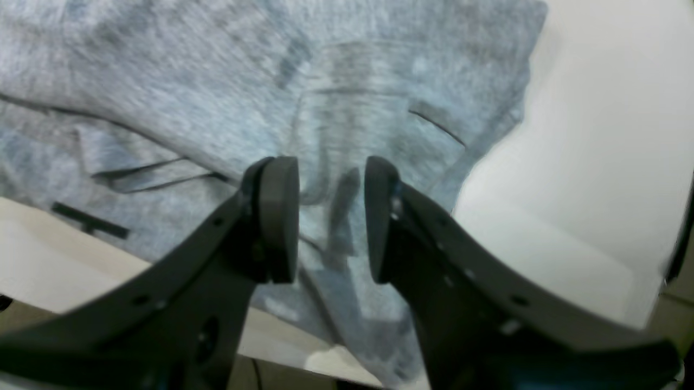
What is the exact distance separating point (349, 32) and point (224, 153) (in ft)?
0.316

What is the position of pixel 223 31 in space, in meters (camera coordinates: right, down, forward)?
(-0.064, -0.084, 0.152)

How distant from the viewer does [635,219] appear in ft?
0.812

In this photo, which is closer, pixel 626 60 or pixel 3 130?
pixel 3 130

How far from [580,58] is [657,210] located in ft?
0.516

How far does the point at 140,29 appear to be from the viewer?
144 millimetres

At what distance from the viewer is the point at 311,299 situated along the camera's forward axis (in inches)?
7.09

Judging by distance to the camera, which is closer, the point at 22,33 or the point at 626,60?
the point at 22,33

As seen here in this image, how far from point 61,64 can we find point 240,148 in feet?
0.290

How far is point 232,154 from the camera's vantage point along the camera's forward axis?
158 millimetres

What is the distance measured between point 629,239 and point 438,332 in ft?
0.920

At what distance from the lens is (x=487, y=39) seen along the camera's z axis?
18.8cm

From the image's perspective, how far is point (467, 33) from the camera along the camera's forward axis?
185 millimetres

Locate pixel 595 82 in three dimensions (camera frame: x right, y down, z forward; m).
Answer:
(0.182, -0.083, 0.215)

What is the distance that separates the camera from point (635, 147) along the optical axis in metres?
0.235

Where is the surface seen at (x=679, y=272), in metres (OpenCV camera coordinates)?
(0.312, 0.072, 0.273)

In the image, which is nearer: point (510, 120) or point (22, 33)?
point (22, 33)

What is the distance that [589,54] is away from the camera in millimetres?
210

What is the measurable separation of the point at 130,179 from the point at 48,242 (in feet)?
0.164

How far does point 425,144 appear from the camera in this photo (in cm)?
18.9

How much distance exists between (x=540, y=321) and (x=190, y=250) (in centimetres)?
7.2
